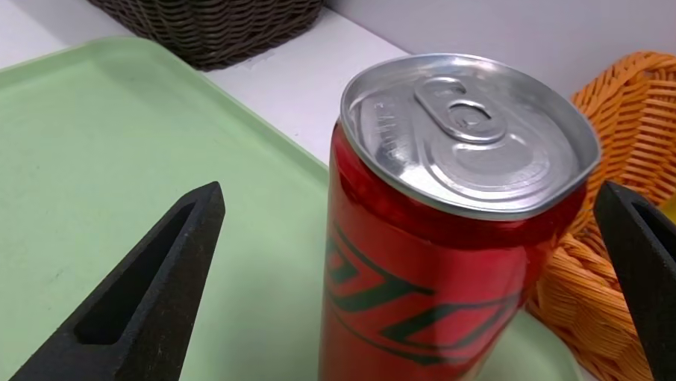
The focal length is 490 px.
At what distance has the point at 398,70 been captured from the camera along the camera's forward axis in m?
0.11

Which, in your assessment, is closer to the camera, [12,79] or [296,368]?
[296,368]

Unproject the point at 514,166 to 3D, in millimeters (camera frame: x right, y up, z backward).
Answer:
(35, 5, -95)

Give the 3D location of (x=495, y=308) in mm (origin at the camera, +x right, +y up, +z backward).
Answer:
(36, -27, -108)

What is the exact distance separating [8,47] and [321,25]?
24.3 cm

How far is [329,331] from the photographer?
0.474 feet

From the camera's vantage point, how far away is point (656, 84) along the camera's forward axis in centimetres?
27.7

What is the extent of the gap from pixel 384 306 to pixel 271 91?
281 mm

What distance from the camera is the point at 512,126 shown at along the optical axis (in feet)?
0.34

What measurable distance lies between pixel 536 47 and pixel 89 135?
0.995 feet

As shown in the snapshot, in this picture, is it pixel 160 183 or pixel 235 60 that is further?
pixel 235 60

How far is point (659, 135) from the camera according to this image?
0.28m

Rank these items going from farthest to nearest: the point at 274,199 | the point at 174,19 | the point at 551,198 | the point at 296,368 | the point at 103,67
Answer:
the point at 103,67, the point at 174,19, the point at 274,199, the point at 296,368, the point at 551,198

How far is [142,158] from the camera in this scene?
0.30 m

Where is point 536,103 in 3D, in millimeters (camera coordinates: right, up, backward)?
(46, 20, -110)

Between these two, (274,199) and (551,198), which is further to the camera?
(274,199)

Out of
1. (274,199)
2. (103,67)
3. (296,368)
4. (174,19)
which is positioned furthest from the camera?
(103,67)

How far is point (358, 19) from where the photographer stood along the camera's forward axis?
451 mm

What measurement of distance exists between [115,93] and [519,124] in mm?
309

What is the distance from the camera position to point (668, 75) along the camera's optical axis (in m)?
0.28

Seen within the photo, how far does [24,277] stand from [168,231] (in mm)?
180

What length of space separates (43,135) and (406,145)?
285 millimetres

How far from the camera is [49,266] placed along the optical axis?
0.790 ft
